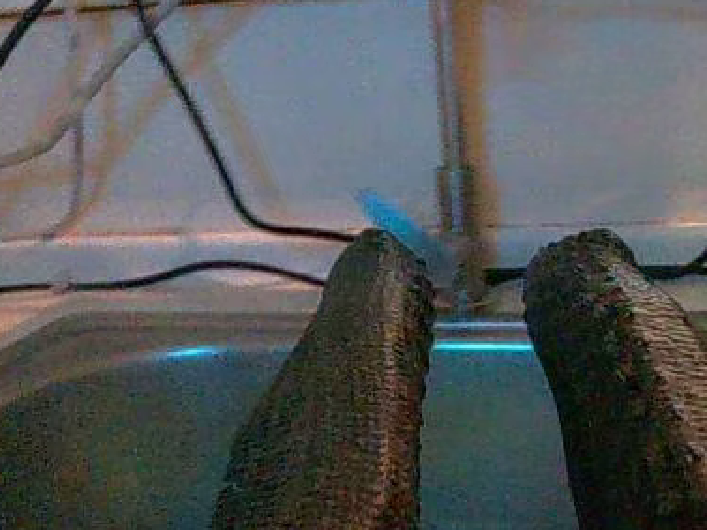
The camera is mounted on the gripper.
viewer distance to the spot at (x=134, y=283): 56 cm
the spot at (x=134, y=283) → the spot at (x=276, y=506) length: 52 cm
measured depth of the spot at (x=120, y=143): 53 cm
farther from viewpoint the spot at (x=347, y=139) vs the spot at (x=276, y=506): The spot at (x=347, y=139)
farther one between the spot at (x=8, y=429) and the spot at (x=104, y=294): The spot at (x=104, y=294)
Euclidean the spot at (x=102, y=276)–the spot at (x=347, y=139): 22 cm
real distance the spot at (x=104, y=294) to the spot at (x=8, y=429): 15 cm
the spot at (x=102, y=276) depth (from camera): 57 cm
